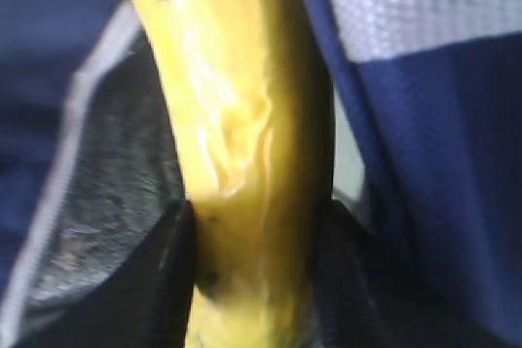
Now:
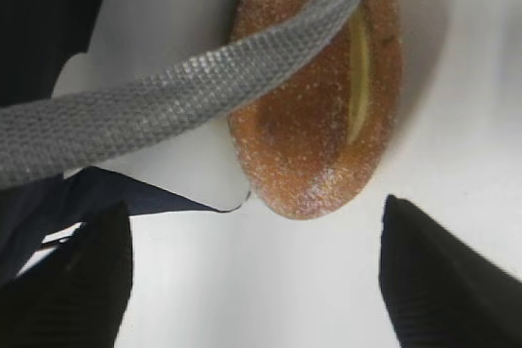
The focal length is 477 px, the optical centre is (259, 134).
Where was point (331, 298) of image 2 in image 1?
out of view
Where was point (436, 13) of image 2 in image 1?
out of view
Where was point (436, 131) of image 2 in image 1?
out of view
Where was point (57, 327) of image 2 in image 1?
on the gripper
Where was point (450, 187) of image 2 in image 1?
out of view
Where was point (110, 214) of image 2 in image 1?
on the gripper
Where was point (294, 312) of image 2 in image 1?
out of view
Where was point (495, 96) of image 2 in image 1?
out of view
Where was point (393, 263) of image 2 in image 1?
on the gripper
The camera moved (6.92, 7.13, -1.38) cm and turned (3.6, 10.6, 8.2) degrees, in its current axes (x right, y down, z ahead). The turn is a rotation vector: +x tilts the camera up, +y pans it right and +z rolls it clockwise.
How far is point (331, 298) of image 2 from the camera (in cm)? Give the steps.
Same point in image 1: out of view, so can't triangulate
Estimated depth ≈ 23.6 cm
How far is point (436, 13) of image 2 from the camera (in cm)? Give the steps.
Same point in image 1: out of view, so can't triangulate
Estimated depth ≈ 18.4 cm
